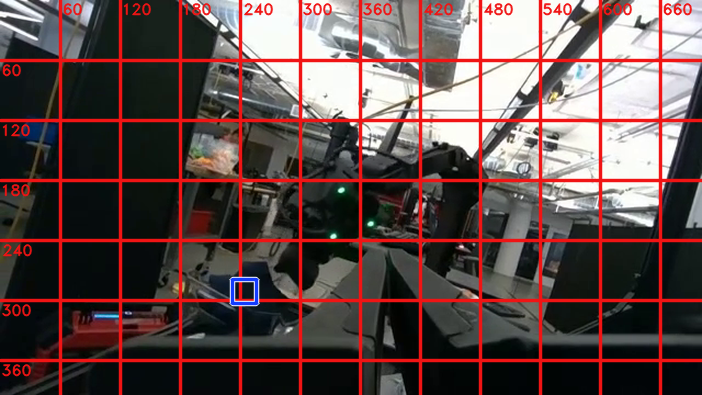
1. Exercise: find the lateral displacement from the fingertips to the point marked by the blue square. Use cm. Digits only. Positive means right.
-16.7
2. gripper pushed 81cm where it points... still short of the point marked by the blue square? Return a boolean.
false
